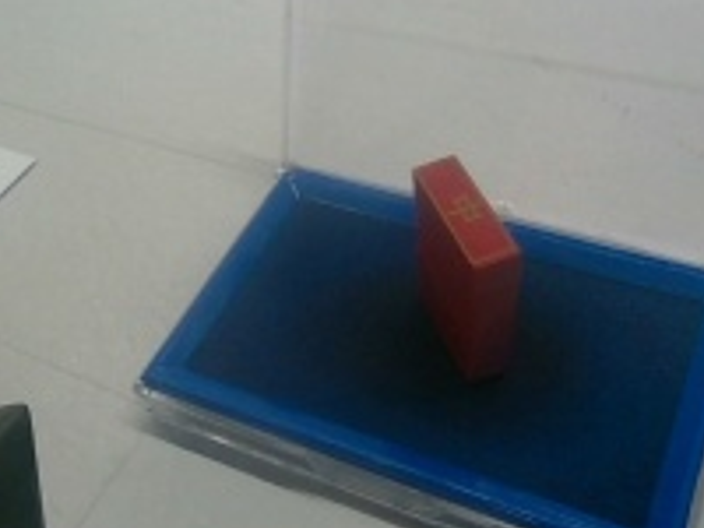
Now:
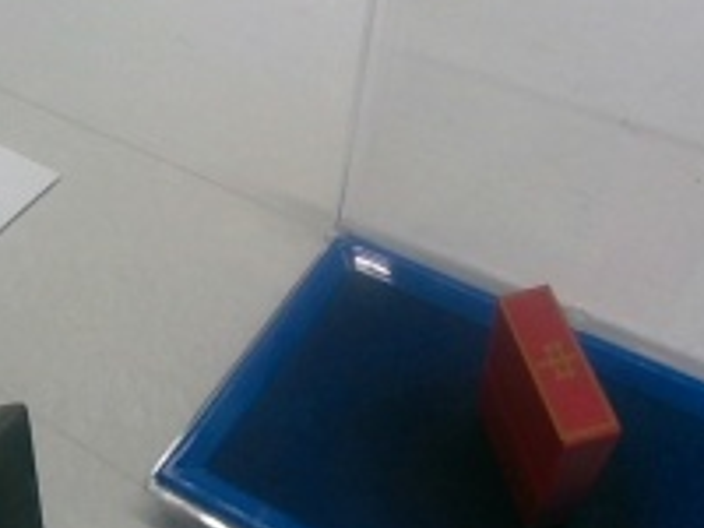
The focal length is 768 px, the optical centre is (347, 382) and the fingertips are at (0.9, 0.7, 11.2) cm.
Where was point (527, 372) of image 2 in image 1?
[442, 223]
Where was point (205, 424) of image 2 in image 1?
[182, 332]
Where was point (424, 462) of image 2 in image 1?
[376, 341]
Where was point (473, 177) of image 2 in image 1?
[402, 116]
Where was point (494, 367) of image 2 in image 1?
[423, 243]
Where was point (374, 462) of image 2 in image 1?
[333, 346]
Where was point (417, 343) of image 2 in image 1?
[361, 248]
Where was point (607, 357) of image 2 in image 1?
[529, 238]
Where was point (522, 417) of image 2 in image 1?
[446, 269]
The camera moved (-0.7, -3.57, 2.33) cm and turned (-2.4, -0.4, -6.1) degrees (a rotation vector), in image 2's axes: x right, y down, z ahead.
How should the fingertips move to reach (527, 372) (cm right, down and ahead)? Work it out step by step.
Same point in image 1: (442, 223)
Lens distortion: small
With the camera's turn undone = (442, 223) rotated by (2.4, 0.4, 6.1) degrees = (467, 200)
Shift in y = 200 − 372 = -172 px
Pixels from centre = 200 − 382 = -182 px
Depth = (focal length × move down − pixels from centre × move ahead) ÷ shift = (768 × (-3.57) − (-182) × 2.33) ÷ (-172) = (-2741.76 − (-424.06)) ÷ (-172) = -2317.7 ÷ (-172) = 13.5 cm
Right of the camera = (x − centre x) × depth ÷ focal length = (527 − 347) × 13.5 ÷ 768 = 3.2 cm
Down from the camera = (y − centre y) × depth ÷ focal length = (372 − 382) × 13.5 ÷ 768 = -0.2 cm
Offset = (right, down, depth) − fingertips = (3.2, -0.2, 13.5) − (0.9, 0.7, 11.2) = (2.3, -0.9, 2.3) cm
If I closed now, would that point be between the fingertips? no
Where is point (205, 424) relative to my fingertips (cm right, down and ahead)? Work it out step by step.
Same point in image 1: (182, 332)
Lens distortion: small
With the camera's turn undone = (182, 332) rotated by (2.4, 0.4, 6.1) degrees = (195, 283)
Shift in y = 283 − 424 = -141 px
Pixels from centre = 283 − 382 = -99 px
Depth = (focal length × move down − pixels from centre × move ahead) ÷ shift = (768 × (-3.57) − (-99) × 2.33) ÷ (-141) = (-2741.76 − (-230.67)) ÷ (-141) = -2511.09 ÷ (-141) = 17.8 cm
Right of the camera = (x − centre x) × depth ÷ focal length = (205 − 347) × 17.8 ÷ 768 = -3.3 cm
Down from the camera = (y − centre y) × depth ÷ focal length = (424 − 382) × 17.8 ÷ 768 = 1.0 cm
Offset = (right, down, depth) − fingertips = (-3.3, 1.0, 17.8) − (0.9, 0.7, 11.2) = (-4.2, 0.3, 6.6) cm
If I closed now, would that point be between the fingertips? no
